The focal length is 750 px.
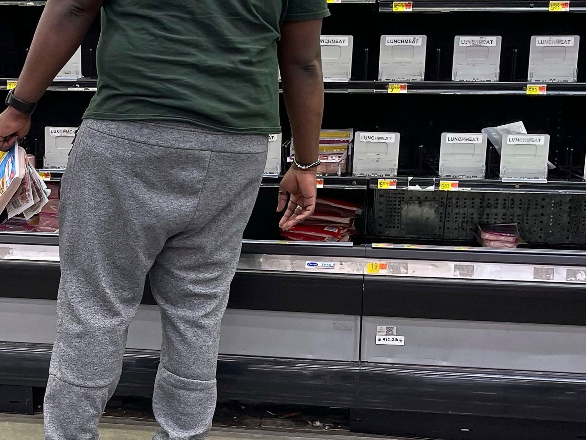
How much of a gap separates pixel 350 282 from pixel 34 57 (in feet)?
4.44

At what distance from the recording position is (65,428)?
186 centimetres

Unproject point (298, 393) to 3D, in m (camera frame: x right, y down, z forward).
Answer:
(0.01, 0.58, 2.58)

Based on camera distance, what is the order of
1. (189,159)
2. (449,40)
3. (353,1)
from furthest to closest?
1. (449,40)
2. (353,1)
3. (189,159)

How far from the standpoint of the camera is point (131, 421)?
256 cm

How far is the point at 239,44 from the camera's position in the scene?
170cm

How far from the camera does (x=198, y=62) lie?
5.44 ft

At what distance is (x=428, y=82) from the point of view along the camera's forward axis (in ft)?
8.53

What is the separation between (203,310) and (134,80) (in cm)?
61

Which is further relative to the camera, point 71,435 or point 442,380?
point 442,380

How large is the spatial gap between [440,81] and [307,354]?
1046 mm

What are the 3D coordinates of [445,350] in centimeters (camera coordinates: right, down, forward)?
(50, 43, 263)

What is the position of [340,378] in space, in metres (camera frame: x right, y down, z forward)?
(0.15, 0.52, 2.58)

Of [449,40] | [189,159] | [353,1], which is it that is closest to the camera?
[189,159]

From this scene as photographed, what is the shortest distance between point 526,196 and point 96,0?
6.63ft

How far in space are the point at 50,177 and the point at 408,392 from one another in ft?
5.04

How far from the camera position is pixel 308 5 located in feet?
5.97

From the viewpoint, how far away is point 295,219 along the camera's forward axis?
86.9 inches

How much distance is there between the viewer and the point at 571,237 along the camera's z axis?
3110 mm

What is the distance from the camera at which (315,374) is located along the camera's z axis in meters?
2.58

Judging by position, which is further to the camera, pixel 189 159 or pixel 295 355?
pixel 295 355

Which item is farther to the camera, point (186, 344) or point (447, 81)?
point (447, 81)

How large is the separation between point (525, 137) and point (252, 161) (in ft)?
4.08
